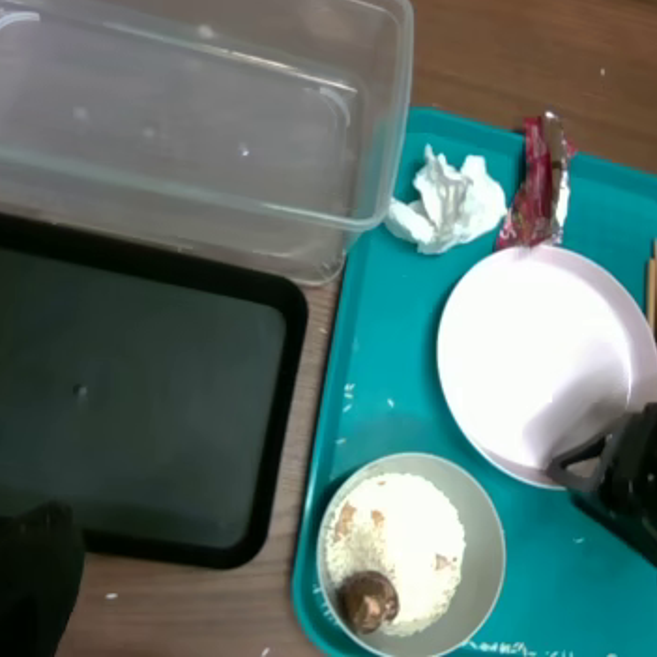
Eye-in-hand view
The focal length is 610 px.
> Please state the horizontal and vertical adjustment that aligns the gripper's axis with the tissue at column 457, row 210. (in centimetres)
Right 6.2 centimetres; down 5.4 centimetres
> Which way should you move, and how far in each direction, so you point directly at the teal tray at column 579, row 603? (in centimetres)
Right 14.6 centimetres; down 29.8 centimetres
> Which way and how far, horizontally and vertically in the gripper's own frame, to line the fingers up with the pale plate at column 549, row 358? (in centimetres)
Right 13.7 centimetres; down 16.4 centimetres
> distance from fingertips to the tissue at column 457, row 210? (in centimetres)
38.7 centimetres
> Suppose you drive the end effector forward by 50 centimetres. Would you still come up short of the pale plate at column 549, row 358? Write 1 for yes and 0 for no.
0
